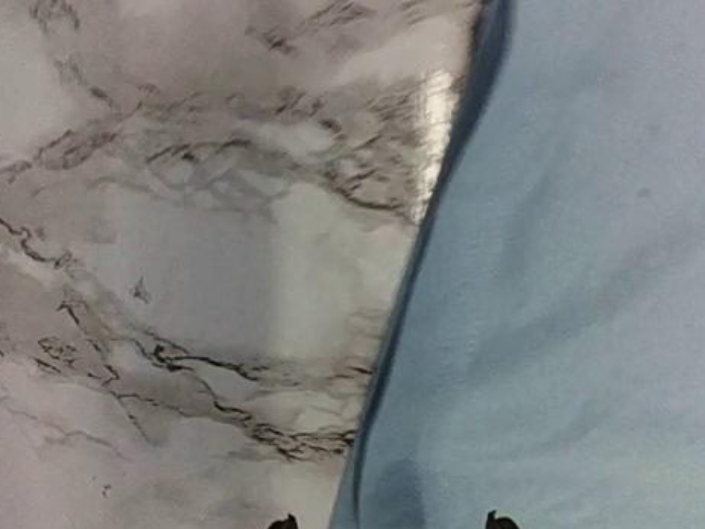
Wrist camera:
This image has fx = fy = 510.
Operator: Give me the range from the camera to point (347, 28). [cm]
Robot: Point (347, 28) sits about 13.7 cm away.
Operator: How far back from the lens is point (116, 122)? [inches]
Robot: Roughly 5.3 in.
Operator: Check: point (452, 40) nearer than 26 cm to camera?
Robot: yes
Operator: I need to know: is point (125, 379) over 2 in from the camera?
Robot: yes
